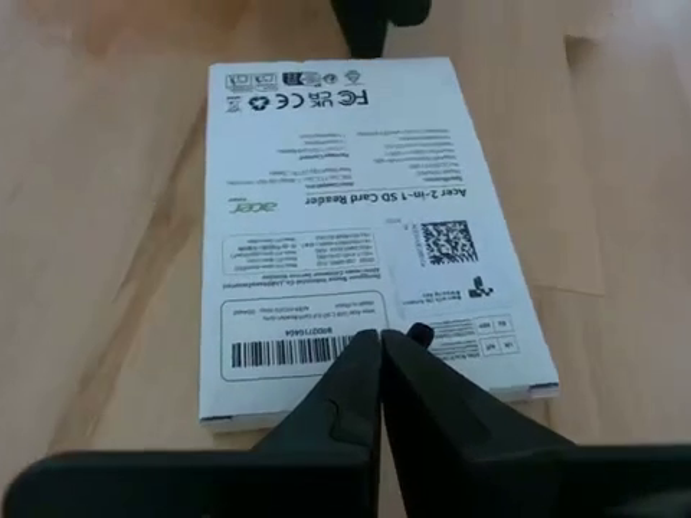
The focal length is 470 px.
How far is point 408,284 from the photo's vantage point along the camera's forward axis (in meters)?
0.130

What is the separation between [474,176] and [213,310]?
0.295 ft

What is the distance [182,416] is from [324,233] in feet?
0.209

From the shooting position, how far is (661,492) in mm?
36

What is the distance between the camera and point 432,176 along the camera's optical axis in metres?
0.147

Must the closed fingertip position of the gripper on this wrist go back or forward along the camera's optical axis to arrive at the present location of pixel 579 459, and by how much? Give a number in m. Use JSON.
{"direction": "back", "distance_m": 0.074}

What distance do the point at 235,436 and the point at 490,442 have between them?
0.266 ft

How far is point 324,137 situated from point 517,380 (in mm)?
92

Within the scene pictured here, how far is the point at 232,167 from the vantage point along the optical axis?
14.2cm

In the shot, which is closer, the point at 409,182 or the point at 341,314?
the point at 341,314

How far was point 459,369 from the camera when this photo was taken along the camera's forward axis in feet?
0.399

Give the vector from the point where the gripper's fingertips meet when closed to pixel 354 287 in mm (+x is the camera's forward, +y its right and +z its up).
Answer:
(18, -4, 13)

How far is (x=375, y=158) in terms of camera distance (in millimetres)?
148

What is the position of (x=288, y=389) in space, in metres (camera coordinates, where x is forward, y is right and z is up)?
(0.114, -0.014, -0.032)

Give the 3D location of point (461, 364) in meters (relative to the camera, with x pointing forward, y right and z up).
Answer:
(0.122, 0.030, -0.028)

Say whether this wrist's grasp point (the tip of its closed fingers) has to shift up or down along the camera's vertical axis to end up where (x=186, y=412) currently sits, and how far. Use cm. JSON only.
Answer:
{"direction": "down", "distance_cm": 2.1}

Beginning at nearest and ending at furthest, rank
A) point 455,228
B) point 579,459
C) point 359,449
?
1. point 579,459
2. point 359,449
3. point 455,228

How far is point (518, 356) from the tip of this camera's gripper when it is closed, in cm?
4.2

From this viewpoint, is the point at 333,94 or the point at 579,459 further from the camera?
the point at 333,94

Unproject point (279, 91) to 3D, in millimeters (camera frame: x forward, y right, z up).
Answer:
(158, -22, 57)

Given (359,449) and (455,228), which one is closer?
(359,449)

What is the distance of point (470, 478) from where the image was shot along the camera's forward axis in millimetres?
55

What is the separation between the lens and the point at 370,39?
18.2 centimetres

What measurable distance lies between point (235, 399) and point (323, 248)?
4.7 centimetres

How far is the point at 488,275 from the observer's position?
0.135 metres

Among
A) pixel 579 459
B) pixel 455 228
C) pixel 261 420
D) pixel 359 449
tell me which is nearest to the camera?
pixel 579 459

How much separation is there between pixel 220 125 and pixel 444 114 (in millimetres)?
75
